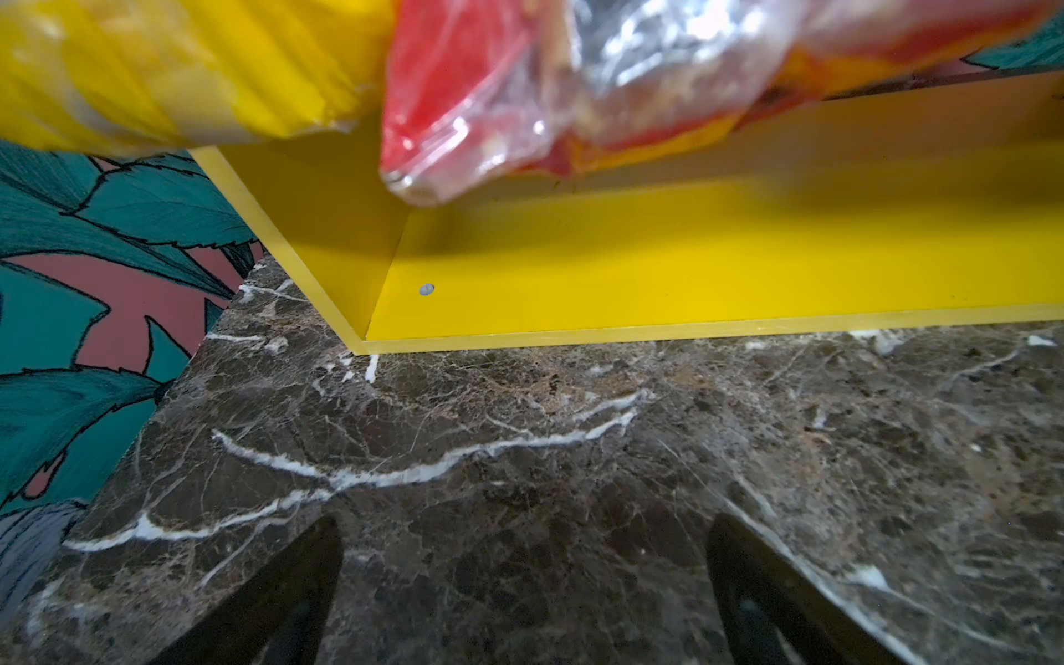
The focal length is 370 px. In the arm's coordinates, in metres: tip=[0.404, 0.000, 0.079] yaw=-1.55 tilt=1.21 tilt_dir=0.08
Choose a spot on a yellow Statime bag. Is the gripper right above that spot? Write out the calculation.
Yellow Statime bag: at (123, 77)
Going straight down, the gripper lands at: (545, 586)
Gap right in the image: about -0.043 m
Gap up in the image: about 0.037 m
Image right, in the arm's axes = (cos(yaw), sin(yaw)) = (cos(-1.55), sin(-1.55)) = (0.021, -1.000)
Image up, in the arm's axes = (-sin(yaw), cos(yaw)) = (1.000, 0.021)
Move = gap right * image right + gap up * image up = -0.043 * (0.021, -1.000) + 0.037 * (1.000, 0.021) = (0.036, 0.044) m
Goal = tip + move = (0.404, 0.000) + (0.036, 0.044) = (0.440, 0.044) m
Length of the move = sqrt(0.036^2 + 0.044^2) = 0.057 m
Lined up (within 0.02 m)? 0.057 >= 0.02, so no
